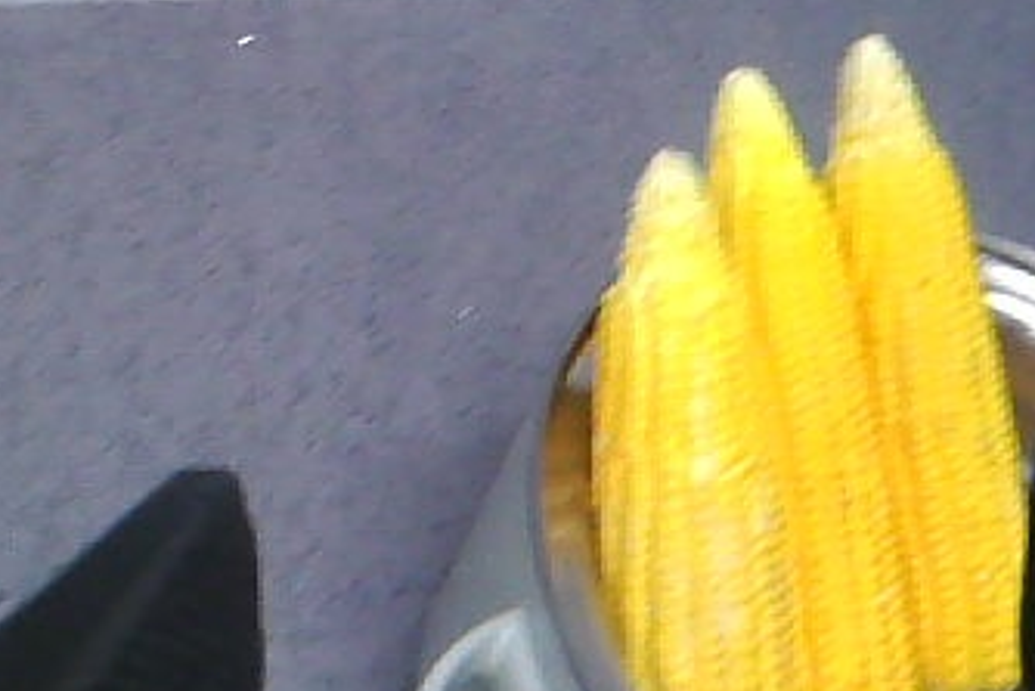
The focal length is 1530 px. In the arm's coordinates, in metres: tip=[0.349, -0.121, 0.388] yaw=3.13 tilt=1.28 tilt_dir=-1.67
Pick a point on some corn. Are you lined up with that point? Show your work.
Corn: at (900, 199)
Spot straight below the gripper: below the image
Gap right in the image ≈ 0.126 m
Gap up in the image ≈ 0.249 m
Image right, in the arm's axes = (cos(yaw), sin(yaw)) = (cos(3.13), sin(3.13)) = (-1.000, 0.012)
Image up, in the arm's axes = (-sin(yaw), cos(yaw)) = (-0.012, -1.000)
Move = gap right × image right + gap up × image up = 0.126 × (-1.000, 0.012) + 0.249 × (-0.012, -1.000) = (-0.129, -0.247) m
Target = tip + move = (0.349, -0.121) + (-0.129, -0.247) = (0.220, -0.368) m
Length of the move = √((-0.129)² + (-0.247)²) = 0.279 m
Lined up (within 0.02 m)? 0.279 ≥ 0.02, so no
